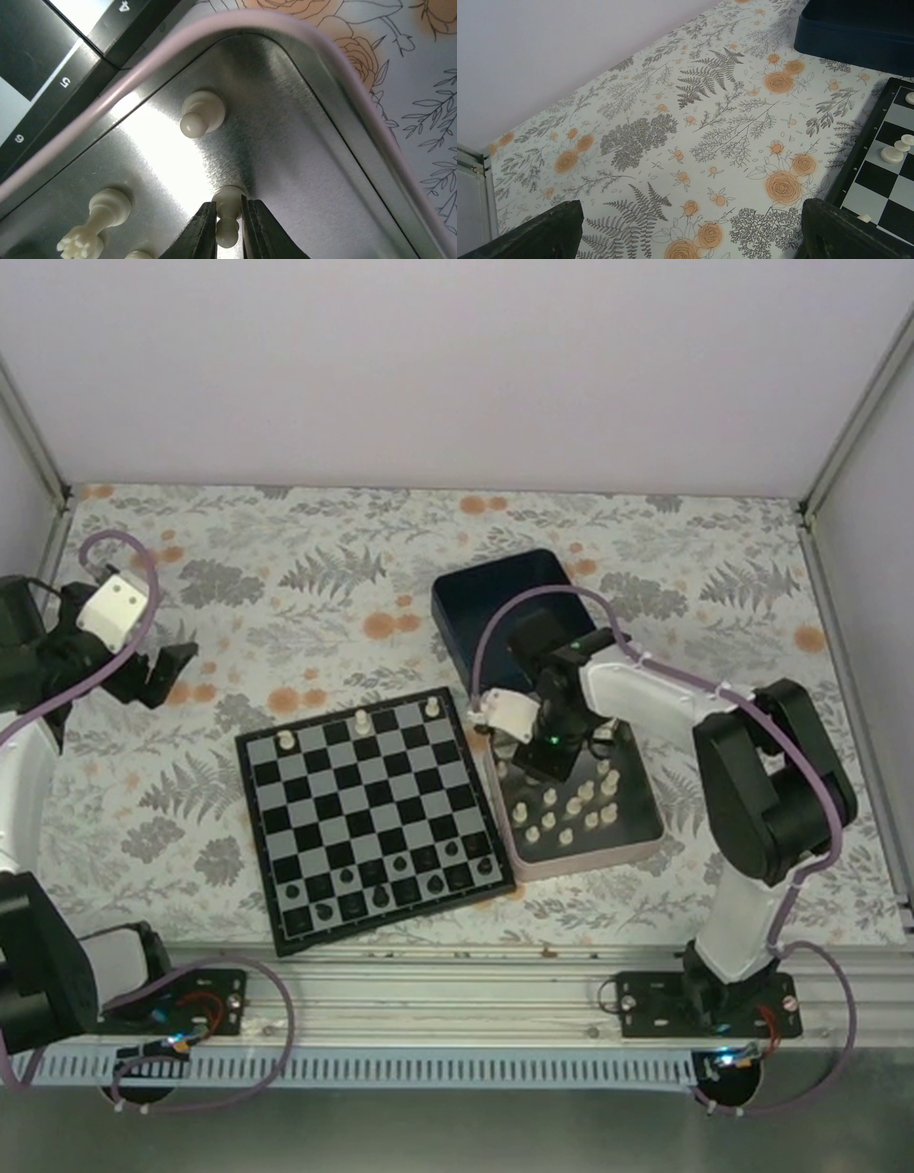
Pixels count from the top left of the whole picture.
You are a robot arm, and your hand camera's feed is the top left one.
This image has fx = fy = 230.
What distance is the spot at pixel (177, 178) from the camera at, in cm? Round it. Format: JSON

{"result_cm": 10}

What distance is the spot at pixel (385, 25) from the camera at, in cm? Round it. Format: JSON

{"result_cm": 8}

What distance is the tin seen at (301, 135) from the camera at, in cm? Round it. Format: JSON

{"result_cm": 9}

What distance is the matt printed table cover seen at (420, 81) from the camera at, in cm? Round it. Format: JSON

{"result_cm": 9}

